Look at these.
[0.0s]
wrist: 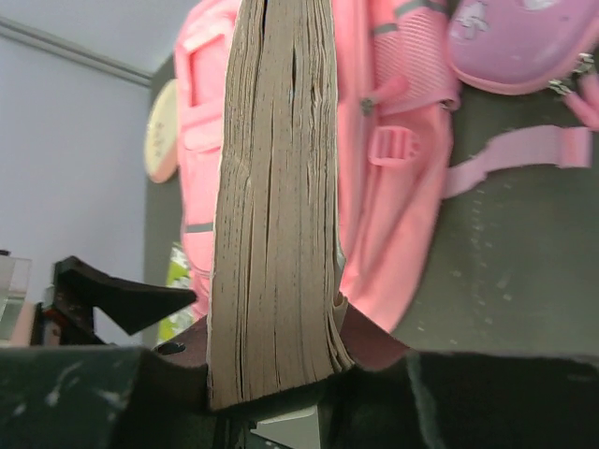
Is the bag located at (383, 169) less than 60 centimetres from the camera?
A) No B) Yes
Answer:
B) Yes
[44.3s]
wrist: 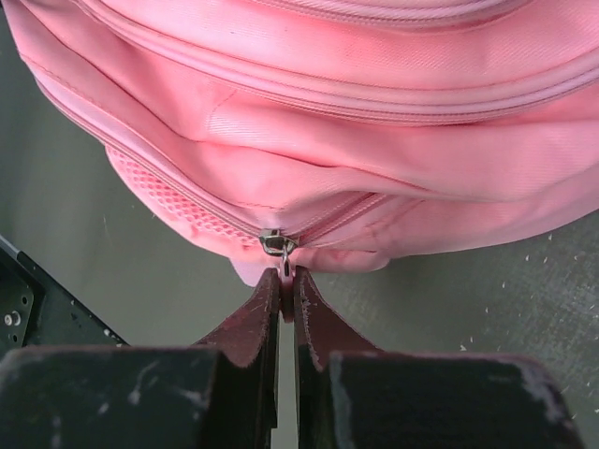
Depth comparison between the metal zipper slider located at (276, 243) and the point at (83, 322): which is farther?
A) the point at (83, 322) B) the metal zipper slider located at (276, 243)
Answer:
A) the point at (83, 322)
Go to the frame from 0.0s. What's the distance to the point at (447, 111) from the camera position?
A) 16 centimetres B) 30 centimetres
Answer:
B) 30 centimetres
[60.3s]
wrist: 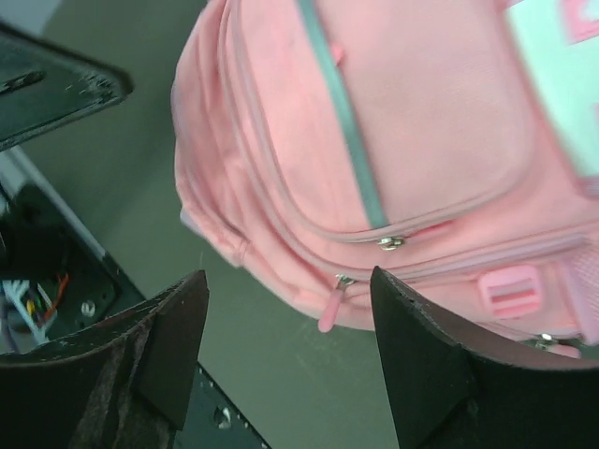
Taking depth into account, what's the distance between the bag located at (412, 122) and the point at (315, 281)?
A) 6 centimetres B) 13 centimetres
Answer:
B) 13 centimetres
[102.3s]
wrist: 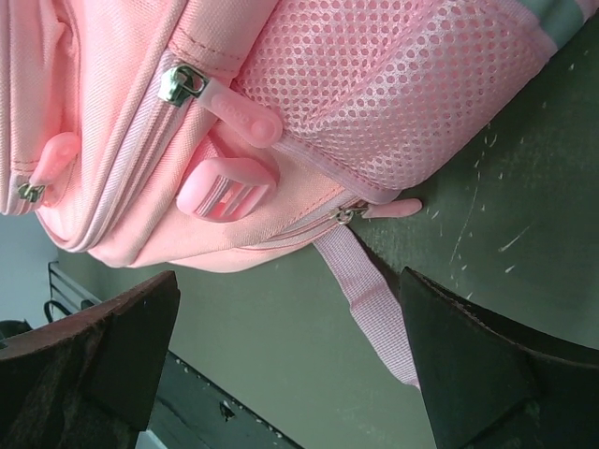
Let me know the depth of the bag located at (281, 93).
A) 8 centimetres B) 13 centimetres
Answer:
B) 13 centimetres
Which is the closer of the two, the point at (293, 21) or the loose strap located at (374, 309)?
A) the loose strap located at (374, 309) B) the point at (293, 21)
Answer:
B) the point at (293, 21)
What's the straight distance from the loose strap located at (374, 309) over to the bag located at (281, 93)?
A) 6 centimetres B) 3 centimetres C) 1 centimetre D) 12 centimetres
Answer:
D) 12 centimetres
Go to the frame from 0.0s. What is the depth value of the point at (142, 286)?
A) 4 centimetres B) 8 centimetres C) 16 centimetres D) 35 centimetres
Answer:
D) 35 centimetres
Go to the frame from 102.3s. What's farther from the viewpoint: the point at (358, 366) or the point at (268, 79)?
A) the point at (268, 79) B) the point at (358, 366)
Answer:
B) the point at (358, 366)
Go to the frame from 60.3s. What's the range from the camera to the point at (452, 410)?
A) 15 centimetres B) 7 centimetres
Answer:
B) 7 centimetres
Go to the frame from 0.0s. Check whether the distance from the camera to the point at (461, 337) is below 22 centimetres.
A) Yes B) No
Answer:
B) No
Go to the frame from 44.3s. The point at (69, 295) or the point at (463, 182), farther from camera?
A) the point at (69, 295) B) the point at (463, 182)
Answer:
A) the point at (69, 295)
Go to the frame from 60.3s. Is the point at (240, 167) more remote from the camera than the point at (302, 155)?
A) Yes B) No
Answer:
A) Yes
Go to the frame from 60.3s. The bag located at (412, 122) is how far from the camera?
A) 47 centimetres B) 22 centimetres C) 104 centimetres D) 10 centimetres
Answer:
B) 22 centimetres
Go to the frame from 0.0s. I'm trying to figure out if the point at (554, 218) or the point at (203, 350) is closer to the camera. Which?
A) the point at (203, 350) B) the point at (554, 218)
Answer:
A) the point at (203, 350)
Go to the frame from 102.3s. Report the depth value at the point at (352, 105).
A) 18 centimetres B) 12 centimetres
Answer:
B) 12 centimetres
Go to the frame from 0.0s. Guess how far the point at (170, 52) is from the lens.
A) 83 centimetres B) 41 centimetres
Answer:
A) 83 centimetres
